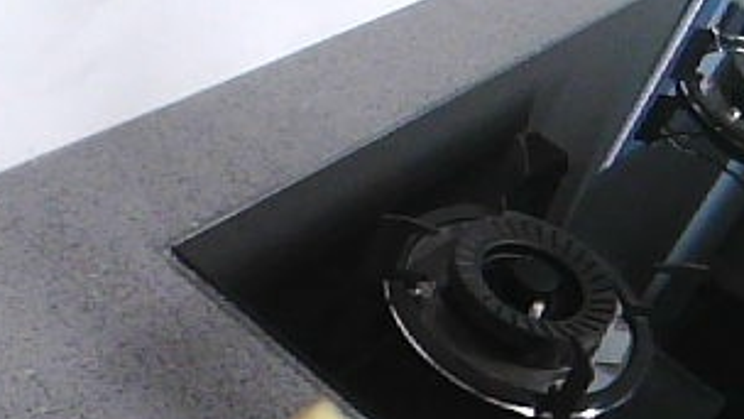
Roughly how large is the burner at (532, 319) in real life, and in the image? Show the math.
True size ≈ 16.5 cm
Endpoints: (400, 253), (641, 374)
Size in pixels = sqrt((641 - 400)^2 + (374 - 253)^2) = 270 px
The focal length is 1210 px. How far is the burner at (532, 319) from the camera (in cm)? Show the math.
Depth = focal length * true size / size in pixels = 1210 * 16.5 / 270 = 73.9 cm
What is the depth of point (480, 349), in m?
0.710
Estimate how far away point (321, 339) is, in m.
0.696
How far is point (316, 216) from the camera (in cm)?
76.9
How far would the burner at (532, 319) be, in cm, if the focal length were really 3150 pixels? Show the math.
Depth = focal length * true size / size in pixels = 3150 * 16.5 / 270 = 192.5 cm
